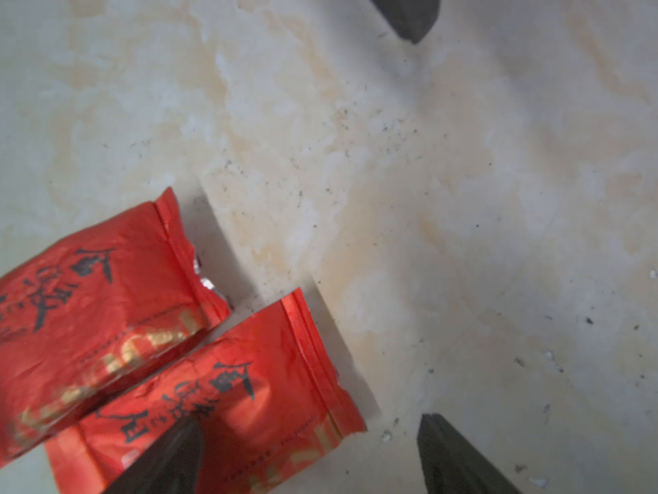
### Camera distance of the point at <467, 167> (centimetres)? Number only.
13.7

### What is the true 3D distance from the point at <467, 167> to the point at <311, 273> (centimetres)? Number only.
8.8

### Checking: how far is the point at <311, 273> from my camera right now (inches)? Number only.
4.7

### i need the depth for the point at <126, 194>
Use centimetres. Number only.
11.8

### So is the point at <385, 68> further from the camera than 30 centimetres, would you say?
no

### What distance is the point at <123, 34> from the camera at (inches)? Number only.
5.2

